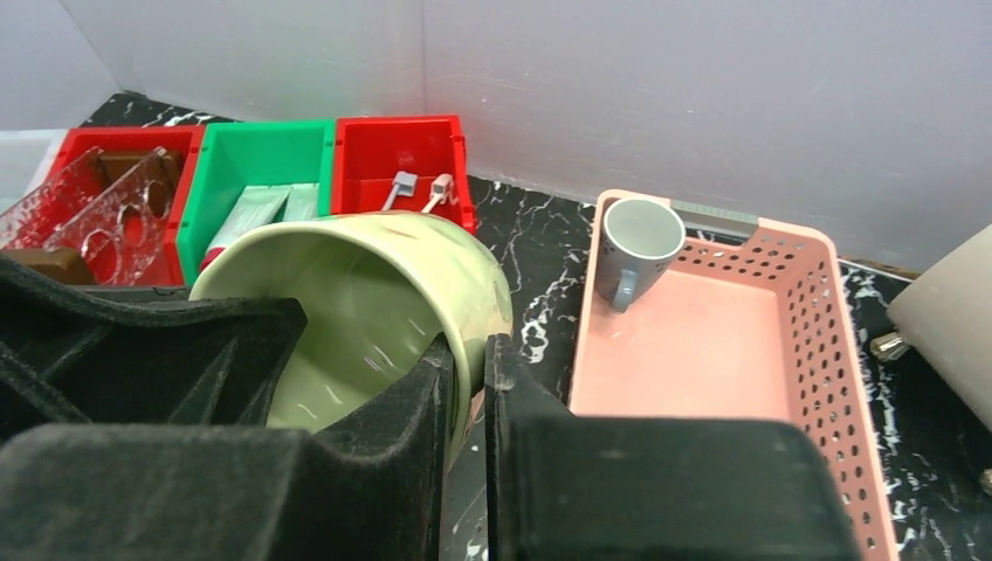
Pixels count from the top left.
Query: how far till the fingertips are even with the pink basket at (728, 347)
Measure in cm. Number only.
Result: 17.1
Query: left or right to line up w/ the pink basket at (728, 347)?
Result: right
